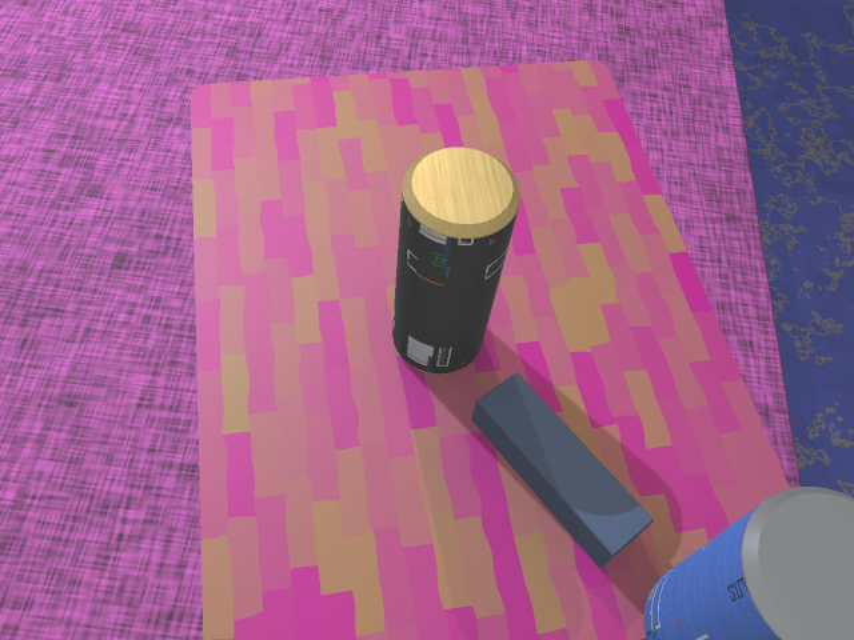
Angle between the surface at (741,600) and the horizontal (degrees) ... 90
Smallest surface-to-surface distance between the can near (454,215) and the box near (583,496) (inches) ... 1.0
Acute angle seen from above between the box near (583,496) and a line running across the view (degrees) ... 52
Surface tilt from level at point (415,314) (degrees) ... 90
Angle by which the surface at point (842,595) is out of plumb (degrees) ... 90
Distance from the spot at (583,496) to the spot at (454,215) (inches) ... 6.2
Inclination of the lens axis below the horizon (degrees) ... 58
